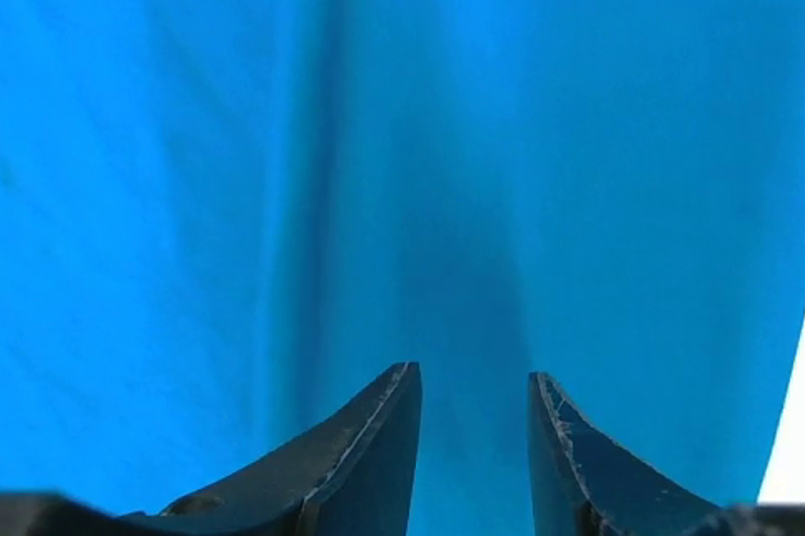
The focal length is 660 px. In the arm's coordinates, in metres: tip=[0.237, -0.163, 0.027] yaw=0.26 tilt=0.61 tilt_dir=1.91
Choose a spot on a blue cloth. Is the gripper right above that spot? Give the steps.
Blue cloth: pixel (293, 147)
Where the gripper would land: (477, 360)
Gap right in the picture ≈ -0.043 m
Gap up in the picture ≈ 0.052 m
Picture right, in the arm's axes = (cos(yaw), sin(yaw)) = (cos(0.26), sin(0.26)) = (0.966, 0.257)
Picture up, in the arm's axes = (-sin(yaw), cos(yaw)) = (-0.257, 0.966)
Move = gap right × picture right + gap up × picture up = -0.043 × (0.966, 0.257) + 0.052 × (-0.257, 0.966) = (-0.055, 0.039) m
New position = tip + move = (0.237, -0.163) + (-0.055, 0.039) = (0.182, -0.124) m
Length of the move = √((-0.055)² + 0.039²) = 0.067 m
Lined up (within 0.02 m)? 0.067 ≥ 0.02, so no
